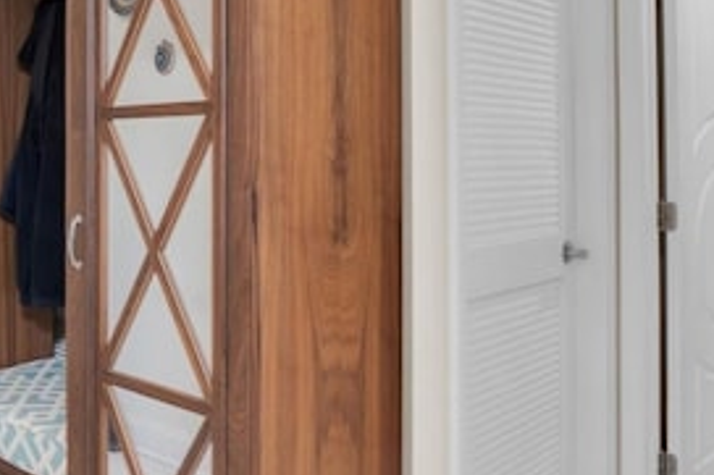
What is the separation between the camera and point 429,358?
2004 mm

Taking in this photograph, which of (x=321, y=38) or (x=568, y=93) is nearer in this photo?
(x=321, y=38)

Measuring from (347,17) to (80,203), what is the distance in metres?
0.70

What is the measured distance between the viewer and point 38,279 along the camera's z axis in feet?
8.23

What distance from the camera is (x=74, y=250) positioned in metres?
1.83

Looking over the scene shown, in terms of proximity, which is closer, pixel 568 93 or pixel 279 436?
pixel 279 436

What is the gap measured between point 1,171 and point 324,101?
140cm

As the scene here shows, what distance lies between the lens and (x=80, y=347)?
6.03ft

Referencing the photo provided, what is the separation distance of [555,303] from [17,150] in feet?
5.61

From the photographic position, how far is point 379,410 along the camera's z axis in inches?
74.2

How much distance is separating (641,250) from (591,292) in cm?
20

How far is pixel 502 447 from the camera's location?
2565 mm

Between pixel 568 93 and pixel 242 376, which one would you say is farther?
pixel 568 93

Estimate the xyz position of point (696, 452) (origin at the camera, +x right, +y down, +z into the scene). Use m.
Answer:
(1.07, 0.67, 3.12)

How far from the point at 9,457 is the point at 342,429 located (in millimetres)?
995

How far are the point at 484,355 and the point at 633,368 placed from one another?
2.18 ft

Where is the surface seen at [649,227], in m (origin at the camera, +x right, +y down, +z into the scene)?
(0.87, -0.05, 2.84)

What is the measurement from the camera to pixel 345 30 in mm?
1704

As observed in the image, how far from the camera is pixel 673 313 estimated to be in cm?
295

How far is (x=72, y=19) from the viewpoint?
1772mm

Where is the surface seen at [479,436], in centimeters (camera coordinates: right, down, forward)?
(30, 52, 246)
